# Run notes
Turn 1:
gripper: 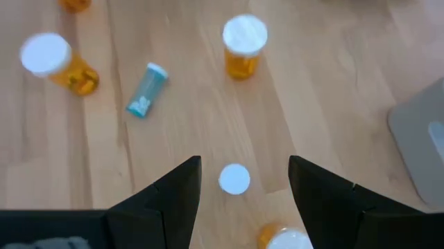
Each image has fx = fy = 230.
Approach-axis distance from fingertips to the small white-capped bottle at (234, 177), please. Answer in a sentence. The gripper's remaining advance to be level with the small white-capped bottle at (234, 177) is 7.1 centimetres.
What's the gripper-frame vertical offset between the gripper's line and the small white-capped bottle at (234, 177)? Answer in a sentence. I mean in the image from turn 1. The TCP, moving up or down in the tool frame to center on the small white-capped bottle at (234, 177), needs to go 5.6 centimetres down.
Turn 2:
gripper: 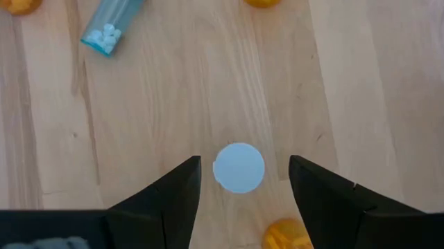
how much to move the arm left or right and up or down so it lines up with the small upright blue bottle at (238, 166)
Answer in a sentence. Lining up the fingers on the small upright blue bottle at (238, 166) means moving them 0.2 centimetres to the left and 0.6 centimetres down.
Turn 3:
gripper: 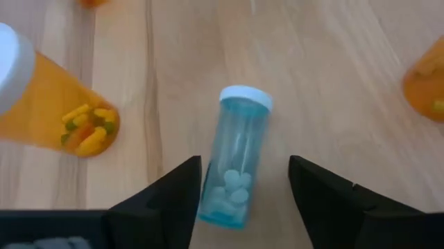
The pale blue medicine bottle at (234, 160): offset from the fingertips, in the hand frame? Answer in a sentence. Using the gripper's own axes, the move from the fingertips to the pale blue medicine bottle at (234, 160) is 0.5 centimetres to the left, 0.6 centimetres up and 0.7 centimetres back.
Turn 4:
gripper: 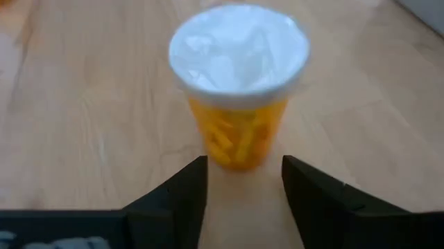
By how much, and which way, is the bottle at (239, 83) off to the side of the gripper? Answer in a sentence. The sideways correction needed to align the end effector with the bottle at (239, 83) is 0.5 centimetres to the left.
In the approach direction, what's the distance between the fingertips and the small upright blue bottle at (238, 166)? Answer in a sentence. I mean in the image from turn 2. Counting only the direction the gripper points, the small upright blue bottle at (238, 166) is ahead of the jaw tips by 0.6 centimetres.
